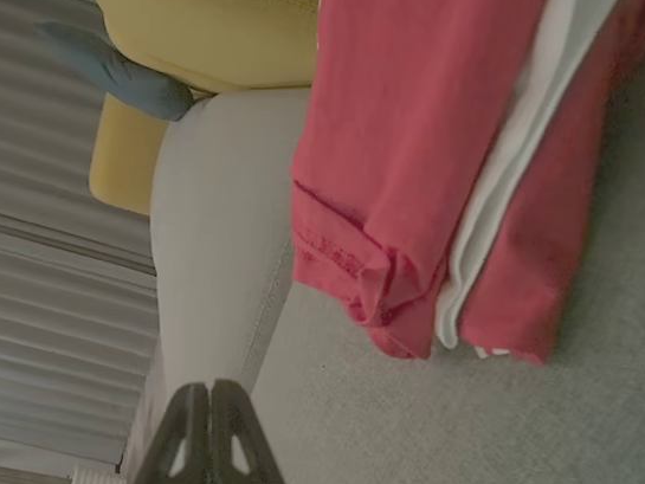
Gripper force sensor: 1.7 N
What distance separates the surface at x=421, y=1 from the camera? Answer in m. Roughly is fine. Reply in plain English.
Roughly 0.21 m from the viewpoint.
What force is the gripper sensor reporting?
The gripper force sensor reports 1.7 N.
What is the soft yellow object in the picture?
A cushion
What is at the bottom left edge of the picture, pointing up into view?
Dark gripper jaws
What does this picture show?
Red and white folded fabric lies on a grey sofa with yellow and blue-grey cushions, with a gripper at the bottom edge.
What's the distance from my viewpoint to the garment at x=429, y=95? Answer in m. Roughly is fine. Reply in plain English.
The camera is 0.20 m from the garment at x=429, y=95.
